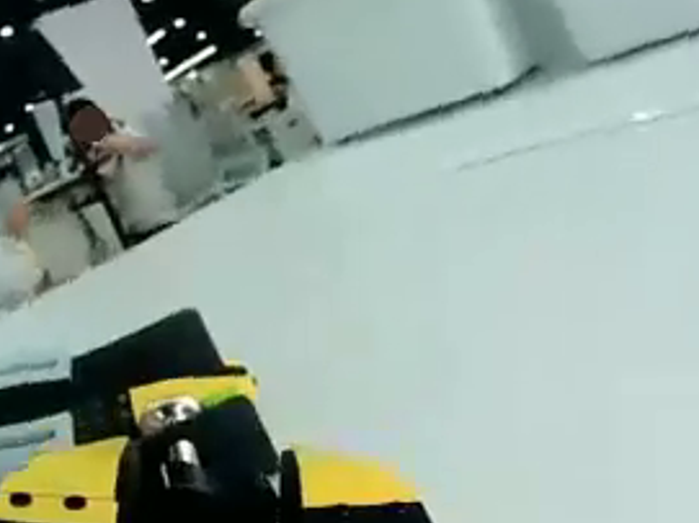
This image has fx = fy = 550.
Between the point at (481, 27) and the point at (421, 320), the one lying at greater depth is the point at (481, 27).
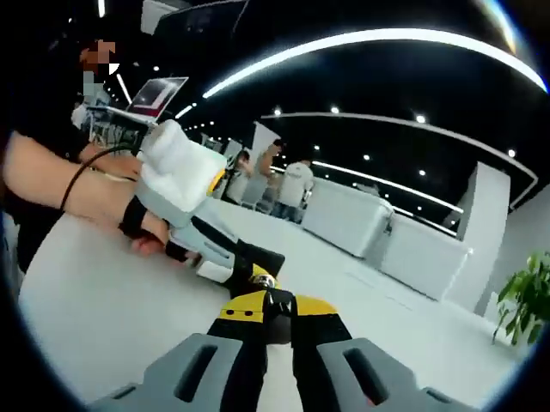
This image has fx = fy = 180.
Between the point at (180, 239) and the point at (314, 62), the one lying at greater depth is the point at (314, 62).
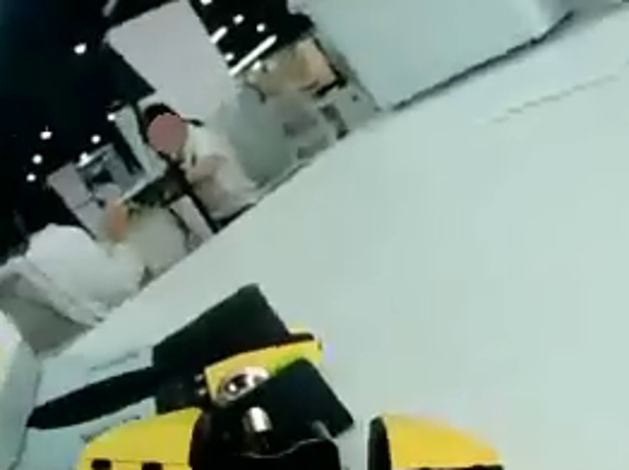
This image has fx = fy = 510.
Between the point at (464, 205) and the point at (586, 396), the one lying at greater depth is the point at (464, 205).
